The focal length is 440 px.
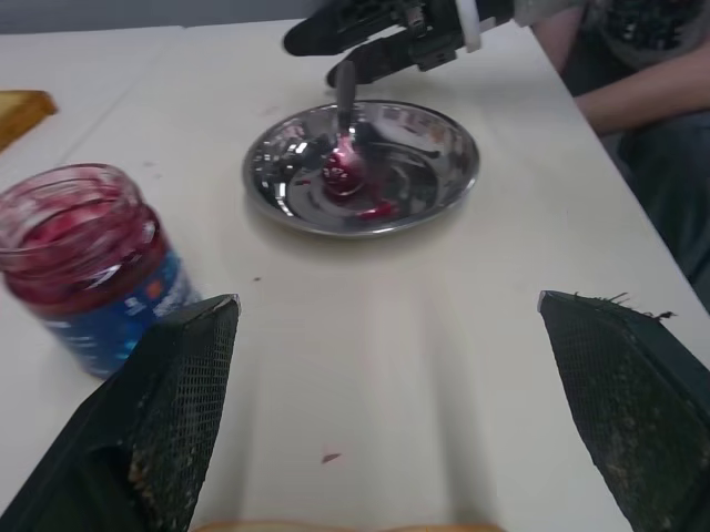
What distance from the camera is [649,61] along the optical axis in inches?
31.69

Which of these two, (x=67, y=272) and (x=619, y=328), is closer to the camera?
(x=619, y=328)

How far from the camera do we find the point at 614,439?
74 mm

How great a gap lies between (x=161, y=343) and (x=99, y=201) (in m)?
0.117

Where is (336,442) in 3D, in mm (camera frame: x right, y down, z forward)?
(-7, 66, 167)

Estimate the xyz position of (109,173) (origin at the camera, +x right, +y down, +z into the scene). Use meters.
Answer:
(-0.091, -0.036, 0.162)

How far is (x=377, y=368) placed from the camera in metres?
0.188

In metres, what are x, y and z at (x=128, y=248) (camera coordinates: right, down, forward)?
(-0.079, -0.008, 0.152)

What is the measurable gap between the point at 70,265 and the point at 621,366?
0.154 meters

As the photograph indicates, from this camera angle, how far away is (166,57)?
0.477m

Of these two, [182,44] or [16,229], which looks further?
[182,44]

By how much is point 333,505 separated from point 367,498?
1.2 centimetres

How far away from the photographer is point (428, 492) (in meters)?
0.152

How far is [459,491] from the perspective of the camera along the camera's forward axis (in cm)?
15.1

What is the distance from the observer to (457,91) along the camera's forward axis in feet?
1.153

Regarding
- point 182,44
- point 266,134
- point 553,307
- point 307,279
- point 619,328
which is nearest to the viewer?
point 619,328

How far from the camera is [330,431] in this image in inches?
6.71

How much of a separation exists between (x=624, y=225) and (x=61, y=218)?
266 mm

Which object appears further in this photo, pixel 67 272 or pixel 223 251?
pixel 223 251

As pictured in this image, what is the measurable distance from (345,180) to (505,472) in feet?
0.602

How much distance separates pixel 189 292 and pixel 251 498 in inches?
3.46

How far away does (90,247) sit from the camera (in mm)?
142

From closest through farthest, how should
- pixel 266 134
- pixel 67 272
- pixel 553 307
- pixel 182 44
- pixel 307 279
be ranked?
pixel 553 307
pixel 67 272
pixel 307 279
pixel 266 134
pixel 182 44
